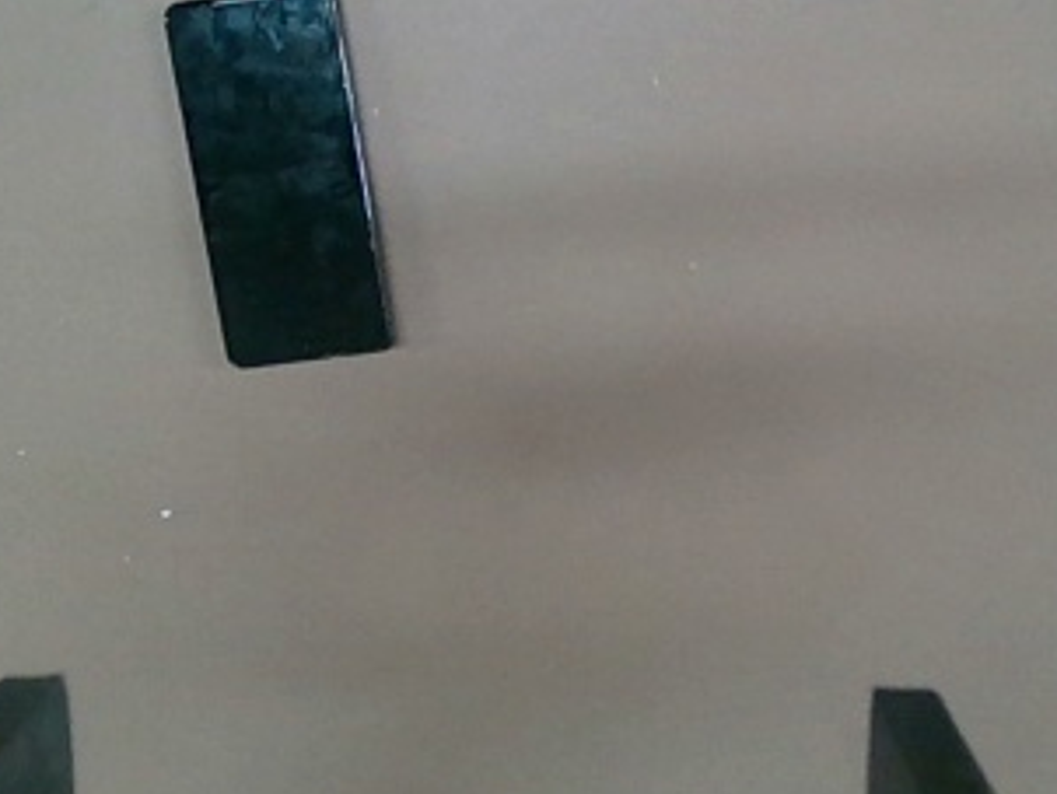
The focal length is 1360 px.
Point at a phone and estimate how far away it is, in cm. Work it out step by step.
Pixel: (288, 211)
Opposite edges: (197, 190), (363, 162)
Size in pixels = √((363 - 197)² + (190 - 162)²) = 168 px
Actual size ≈ 7.1 cm
Distance = focal length × actual size / size in pixels = 1360 × 7.1 / 168 = 57.5 cm
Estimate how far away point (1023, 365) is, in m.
0.590
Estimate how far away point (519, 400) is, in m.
0.593
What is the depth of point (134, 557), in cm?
60.6
